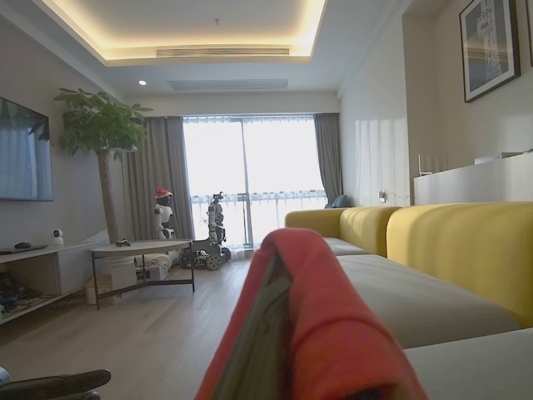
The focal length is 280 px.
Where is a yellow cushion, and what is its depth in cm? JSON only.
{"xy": [527, 253], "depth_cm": 80.6}
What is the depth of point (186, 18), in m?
2.744
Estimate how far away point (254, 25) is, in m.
2.896
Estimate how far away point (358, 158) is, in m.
3.361
